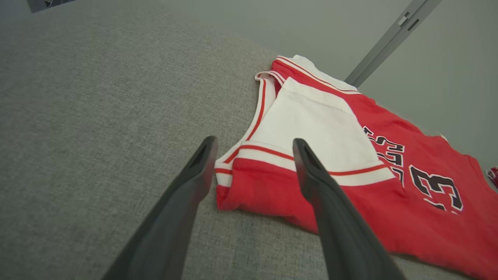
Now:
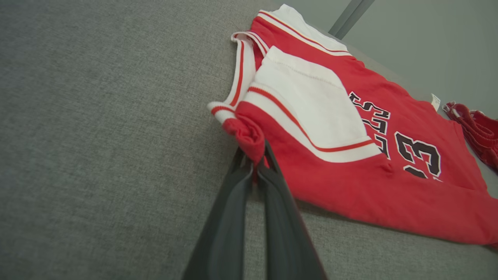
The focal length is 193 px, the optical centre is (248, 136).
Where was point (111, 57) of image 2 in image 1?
[104, 198]
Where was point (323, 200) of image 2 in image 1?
out of view
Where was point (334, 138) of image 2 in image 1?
moved
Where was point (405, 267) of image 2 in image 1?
out of view
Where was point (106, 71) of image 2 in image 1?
[97, 224]
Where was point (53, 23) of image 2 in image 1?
[38, 148]
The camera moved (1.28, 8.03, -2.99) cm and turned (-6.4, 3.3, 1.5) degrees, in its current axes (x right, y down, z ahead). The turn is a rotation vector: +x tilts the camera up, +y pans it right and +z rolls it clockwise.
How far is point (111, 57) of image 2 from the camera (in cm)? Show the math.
In image 1: (104, 198)
Lens distortion: small
Corrected for the turn = (104, 198) rotated by (6.4, -3.3, -1.5) degrees = (92, 181)
Parallax in y = 181 - 57 = 124 px
Pixels from centre = 181 - 136 = 45 px
Depth = (focal length * move down - pixels from centre * move ahead) / parallax = (193 * 8.03 - 45 * (-2.99)) / 124 = (1549.79 - (-134.55)) / 124 = 1684.34 / 124 = 13.6 cm
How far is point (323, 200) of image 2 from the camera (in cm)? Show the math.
In image 1: out of view, so can't triangulate
Depth ≈ 14.1 cm
